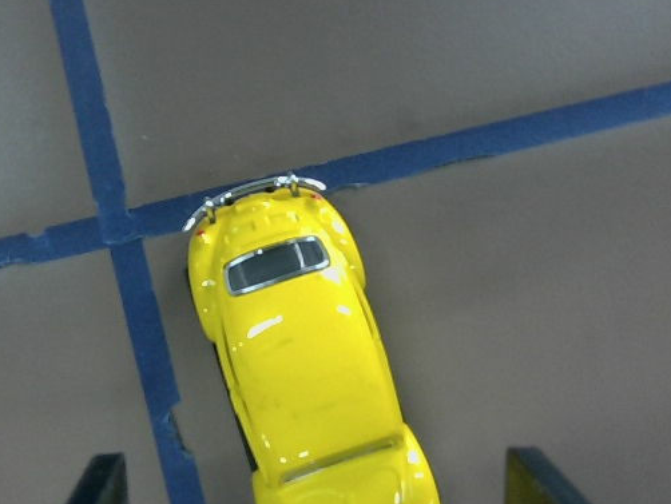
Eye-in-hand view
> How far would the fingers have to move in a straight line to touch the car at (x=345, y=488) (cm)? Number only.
1.1
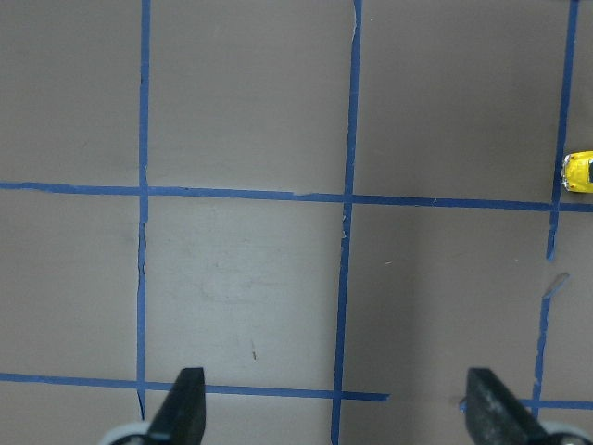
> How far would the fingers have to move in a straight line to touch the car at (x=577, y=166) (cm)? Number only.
44.6
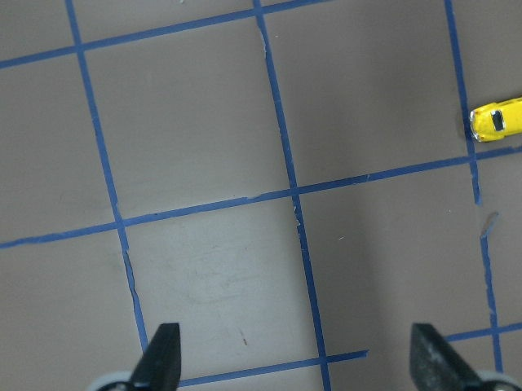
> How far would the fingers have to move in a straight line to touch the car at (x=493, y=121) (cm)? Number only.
44.0
